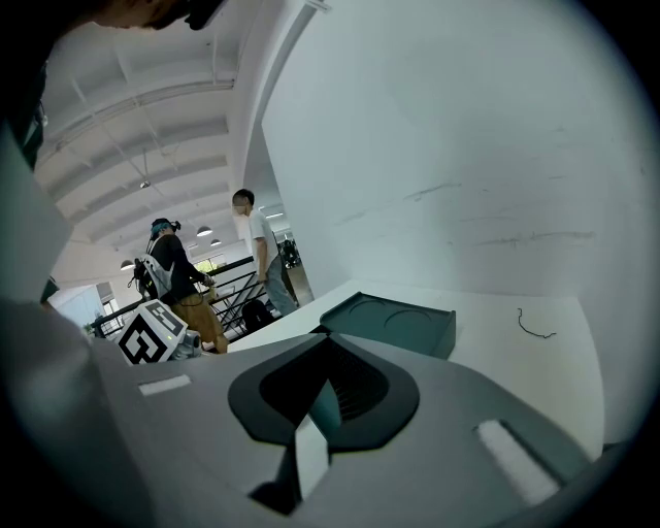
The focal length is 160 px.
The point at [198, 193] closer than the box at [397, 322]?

No

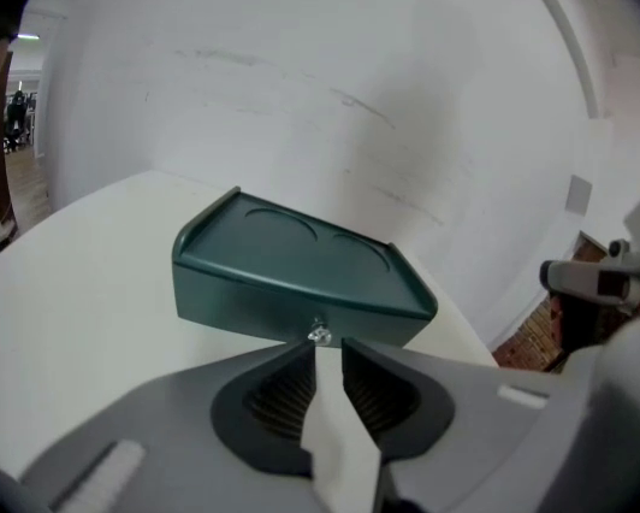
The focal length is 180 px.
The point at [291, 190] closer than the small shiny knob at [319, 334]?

No

